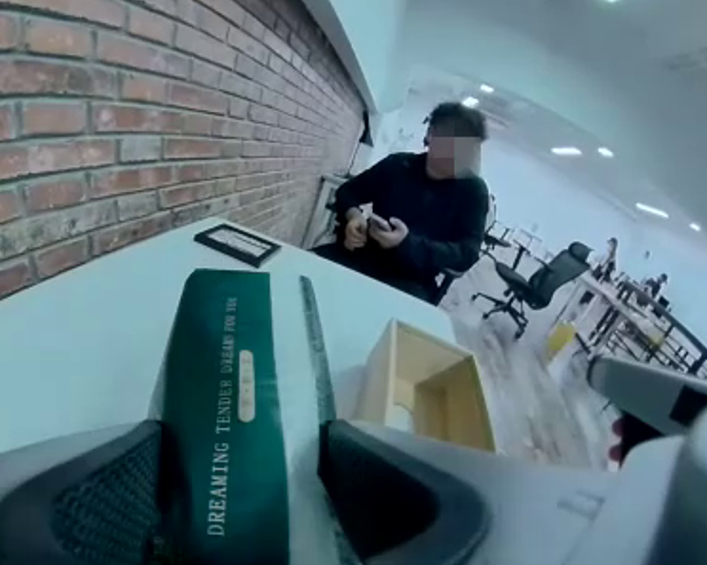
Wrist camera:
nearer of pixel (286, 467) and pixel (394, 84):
pixel (286, 467)
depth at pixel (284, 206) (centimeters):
144.9
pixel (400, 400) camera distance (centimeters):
35.8
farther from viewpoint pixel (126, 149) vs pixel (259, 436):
pixel (126, 149)
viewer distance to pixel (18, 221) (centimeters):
21.2
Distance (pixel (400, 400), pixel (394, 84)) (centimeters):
336.7
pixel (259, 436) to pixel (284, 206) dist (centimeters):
147.2
